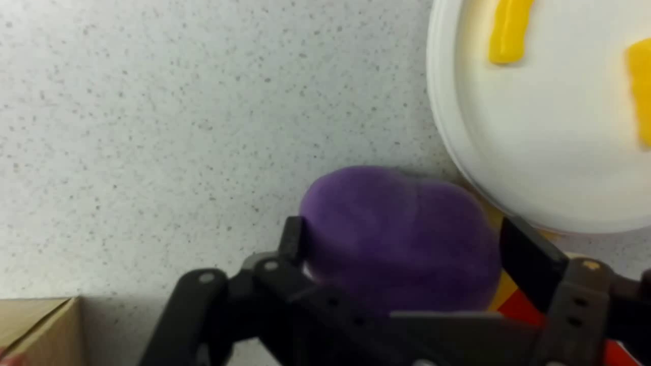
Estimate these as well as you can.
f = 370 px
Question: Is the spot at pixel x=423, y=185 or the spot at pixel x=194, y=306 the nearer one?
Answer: The spot at pixel x=194, y=306 is nearer the lens.

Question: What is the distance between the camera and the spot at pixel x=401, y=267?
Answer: Around 13.8 cm.

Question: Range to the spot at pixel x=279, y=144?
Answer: 18.1 cm from the camera.

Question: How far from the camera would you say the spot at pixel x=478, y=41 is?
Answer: It's about 16.8 cm away.

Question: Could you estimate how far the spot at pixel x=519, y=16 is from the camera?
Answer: That's 16.3 cm.

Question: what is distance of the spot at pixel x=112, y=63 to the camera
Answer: It's 16.8 cm away.

